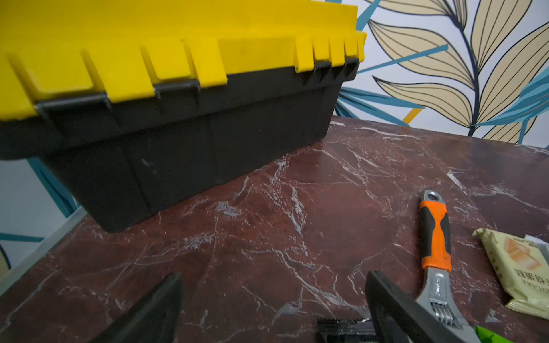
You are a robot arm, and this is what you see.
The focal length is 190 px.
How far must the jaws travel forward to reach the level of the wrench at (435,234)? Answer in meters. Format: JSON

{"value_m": 0.092}

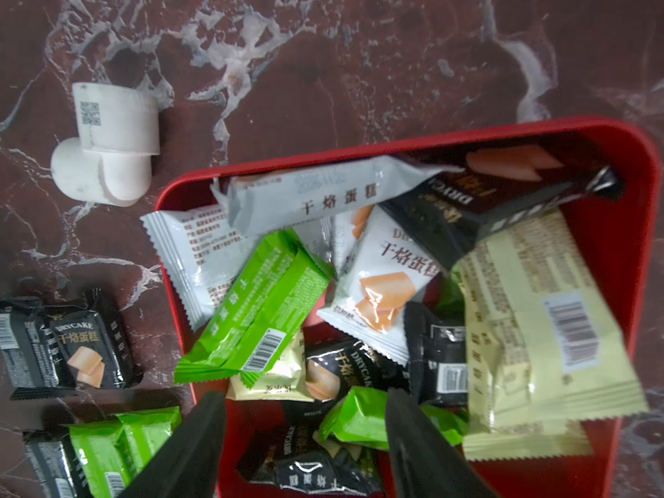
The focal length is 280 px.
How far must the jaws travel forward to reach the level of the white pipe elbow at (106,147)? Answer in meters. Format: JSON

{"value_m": 0.081}

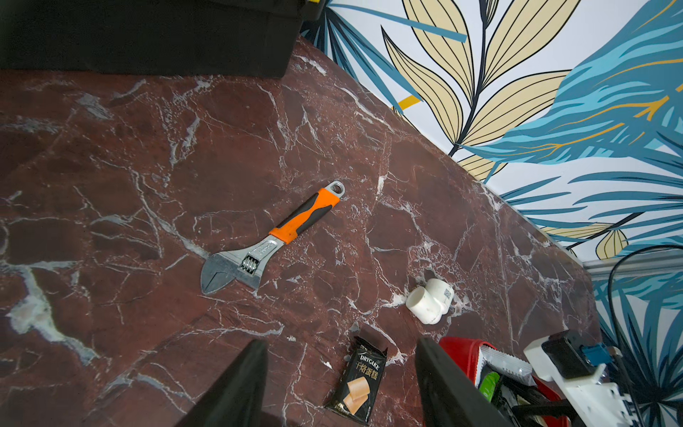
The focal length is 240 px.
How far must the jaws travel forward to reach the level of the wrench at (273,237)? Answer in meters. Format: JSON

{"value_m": 0.167}

